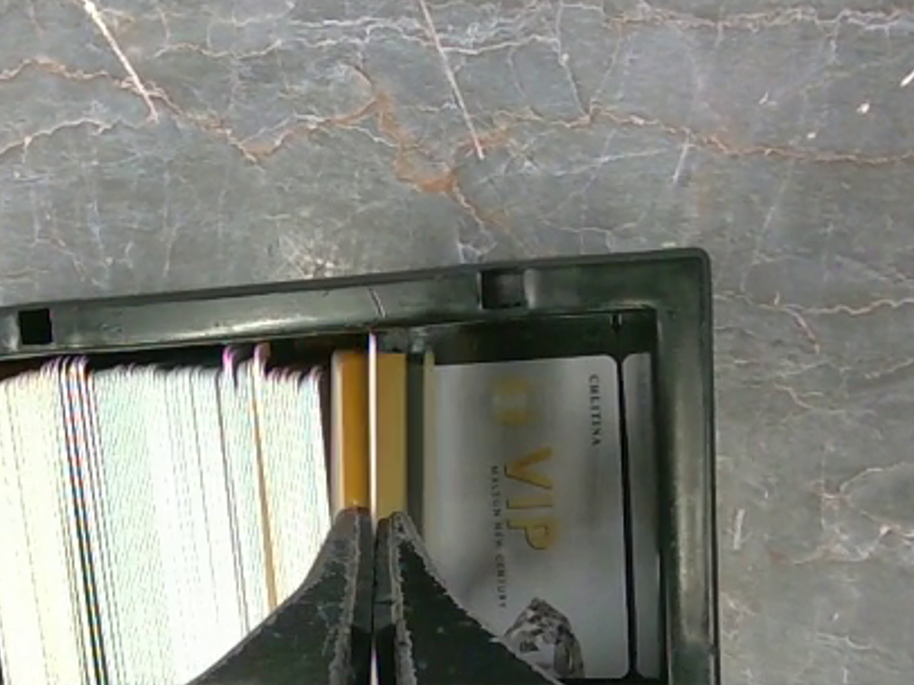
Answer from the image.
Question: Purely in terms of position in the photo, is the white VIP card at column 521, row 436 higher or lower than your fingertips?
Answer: higher

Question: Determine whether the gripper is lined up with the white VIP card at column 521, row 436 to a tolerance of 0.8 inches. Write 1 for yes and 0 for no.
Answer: 0

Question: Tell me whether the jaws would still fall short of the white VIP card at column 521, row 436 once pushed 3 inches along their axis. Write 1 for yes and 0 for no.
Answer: 0

